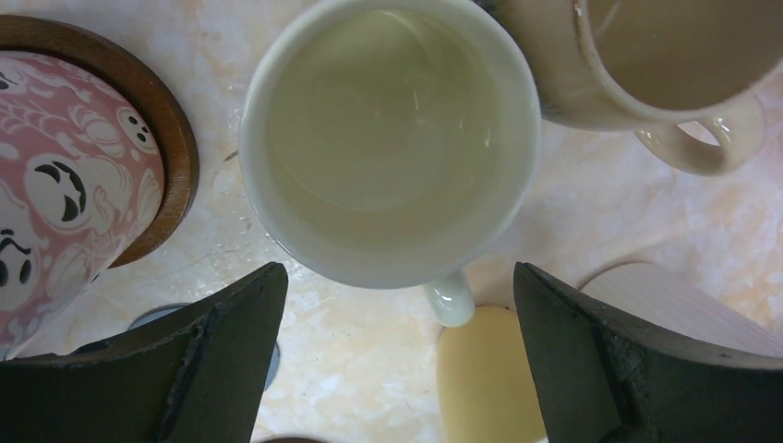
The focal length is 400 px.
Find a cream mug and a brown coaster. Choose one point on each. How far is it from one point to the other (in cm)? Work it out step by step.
Cream mug: pixel (390, 133), depth ≈ 19.7 cm
Brown coaster: pixel (55, 39), depth ≈ 15.2 cm
Difference in the image plane ≈ 13.1 cm
Depth difference = 19.7 - 15.2 = 4.5 cm
Total distance = sqrt(difference in the image plane^2 + depth difference^2) = sqrt(13.1^2 + 4.5^2) = 13.9 cm
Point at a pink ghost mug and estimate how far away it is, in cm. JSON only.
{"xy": [79, 154], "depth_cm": 11.9}
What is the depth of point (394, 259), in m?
0.142
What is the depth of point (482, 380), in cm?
19.0
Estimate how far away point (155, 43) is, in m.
0.168
